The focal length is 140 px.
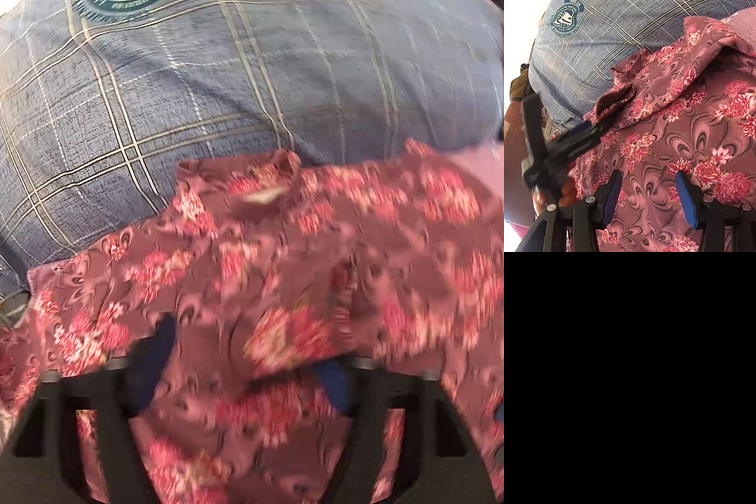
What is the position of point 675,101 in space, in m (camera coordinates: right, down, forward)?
(0.052, -0.029, 0.153)

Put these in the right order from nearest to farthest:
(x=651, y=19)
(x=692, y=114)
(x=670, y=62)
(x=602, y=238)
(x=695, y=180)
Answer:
(x=695, y=180), (x=692, y=114), (x=602, y=238), (x=670, y=62), (x=651, y=19)

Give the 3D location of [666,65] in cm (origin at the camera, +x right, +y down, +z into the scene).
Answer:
(5.9, -10.2, 21.0)

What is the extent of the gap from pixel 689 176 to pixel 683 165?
1.3 cm

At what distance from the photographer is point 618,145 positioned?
215 mm

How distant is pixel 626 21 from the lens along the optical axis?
267 mm

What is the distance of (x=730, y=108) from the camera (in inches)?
3.49

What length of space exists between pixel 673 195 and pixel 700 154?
43mm

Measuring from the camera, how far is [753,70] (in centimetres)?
7.5

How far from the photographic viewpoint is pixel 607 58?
1.184 ft

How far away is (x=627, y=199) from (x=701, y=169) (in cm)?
10.0

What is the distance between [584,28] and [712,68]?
0.366m

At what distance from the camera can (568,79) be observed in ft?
1.554

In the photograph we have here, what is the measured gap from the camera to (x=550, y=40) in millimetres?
374

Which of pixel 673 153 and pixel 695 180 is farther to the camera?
pixel 673 153

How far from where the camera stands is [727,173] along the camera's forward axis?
73mm

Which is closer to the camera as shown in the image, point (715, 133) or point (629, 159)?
point (715, 133)

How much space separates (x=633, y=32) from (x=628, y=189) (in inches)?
13.08

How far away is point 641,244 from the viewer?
10.5 cm

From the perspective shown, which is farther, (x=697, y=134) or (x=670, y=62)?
(x=670, y=62)

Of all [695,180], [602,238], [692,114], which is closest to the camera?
[695,180]

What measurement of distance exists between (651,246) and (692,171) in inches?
3.40

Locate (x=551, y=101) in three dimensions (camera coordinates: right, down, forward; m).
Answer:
(-0.385, -0.123, 0.590)
